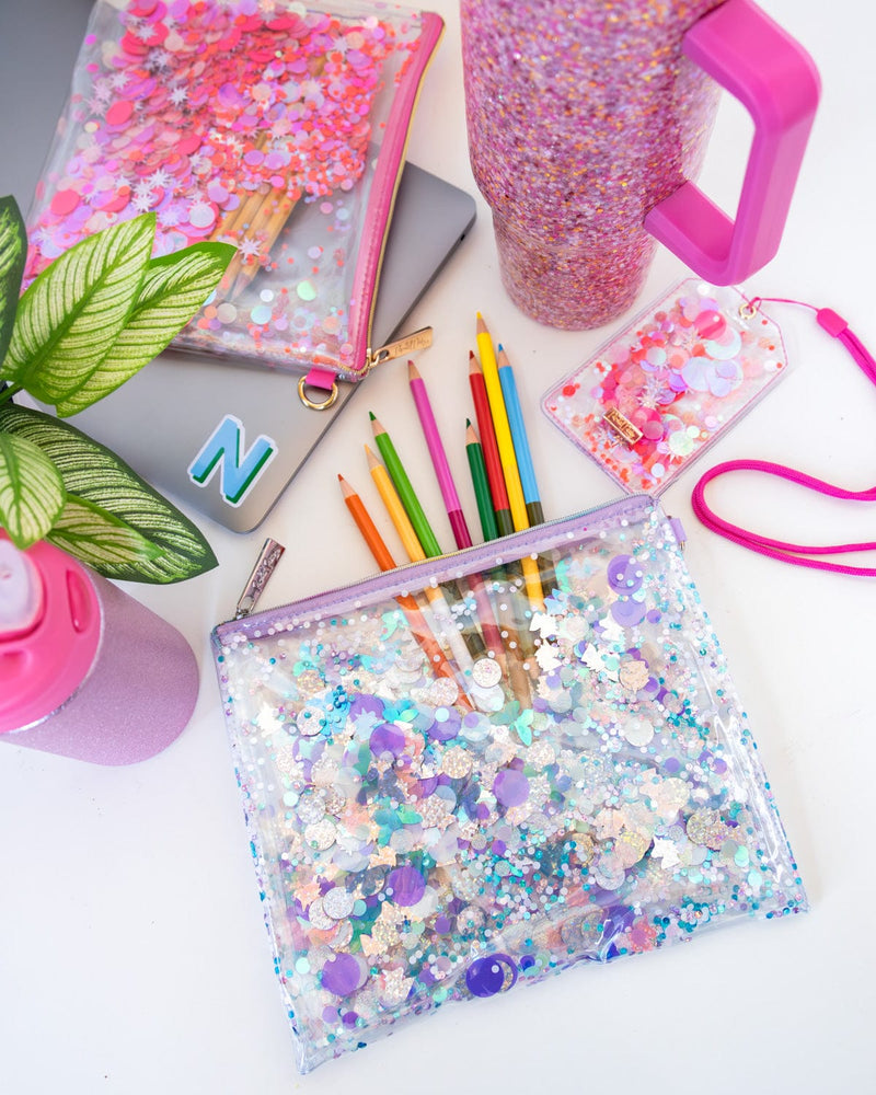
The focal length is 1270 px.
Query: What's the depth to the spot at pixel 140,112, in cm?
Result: 60.7 centimetres
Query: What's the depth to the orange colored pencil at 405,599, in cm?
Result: 56.0 centimetres
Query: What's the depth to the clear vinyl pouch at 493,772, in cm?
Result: 54.4 centimetres
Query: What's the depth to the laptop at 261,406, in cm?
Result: 59.5 centimetres
